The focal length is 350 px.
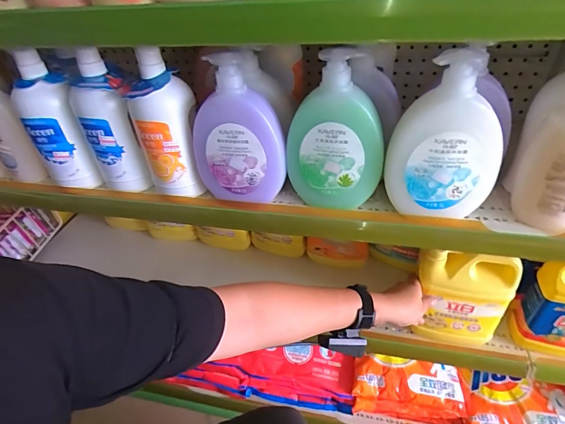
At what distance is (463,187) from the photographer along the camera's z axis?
0.455m

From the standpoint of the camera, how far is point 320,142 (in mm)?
480

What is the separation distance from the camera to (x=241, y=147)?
498 mm

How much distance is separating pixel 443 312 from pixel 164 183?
0.531m

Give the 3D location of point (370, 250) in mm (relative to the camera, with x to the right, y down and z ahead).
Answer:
(210, 93, 838)

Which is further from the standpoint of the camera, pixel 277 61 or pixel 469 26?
pixel 277 61

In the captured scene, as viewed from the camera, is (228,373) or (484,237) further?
(228,373)

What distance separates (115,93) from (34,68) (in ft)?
0.472

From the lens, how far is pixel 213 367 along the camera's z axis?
0.910m

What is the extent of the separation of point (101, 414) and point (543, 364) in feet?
3.686

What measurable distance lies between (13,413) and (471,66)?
1.608ft

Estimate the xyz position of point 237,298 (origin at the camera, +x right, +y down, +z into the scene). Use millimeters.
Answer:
(-53, 103, 415)

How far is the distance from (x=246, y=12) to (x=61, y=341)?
0.340 meters

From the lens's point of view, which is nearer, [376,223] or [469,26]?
[469,26]

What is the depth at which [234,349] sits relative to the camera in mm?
411

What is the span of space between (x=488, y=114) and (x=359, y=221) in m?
0.206

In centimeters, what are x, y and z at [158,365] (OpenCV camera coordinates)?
(-11.1, 13.7, 31.2)

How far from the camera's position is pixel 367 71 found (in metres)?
0.476

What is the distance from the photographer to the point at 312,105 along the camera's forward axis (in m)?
0.463

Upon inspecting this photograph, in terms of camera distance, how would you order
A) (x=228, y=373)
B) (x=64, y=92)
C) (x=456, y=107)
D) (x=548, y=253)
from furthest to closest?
1. (x=228, y=373)
2. (x=64, y=92)
3. (x=548, y=253)
4. (x=456, y=107)

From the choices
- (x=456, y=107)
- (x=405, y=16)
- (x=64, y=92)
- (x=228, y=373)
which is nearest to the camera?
(x=405, y=16)

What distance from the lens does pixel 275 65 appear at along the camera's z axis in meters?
0.625

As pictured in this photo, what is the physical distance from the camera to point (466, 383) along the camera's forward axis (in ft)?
2.798
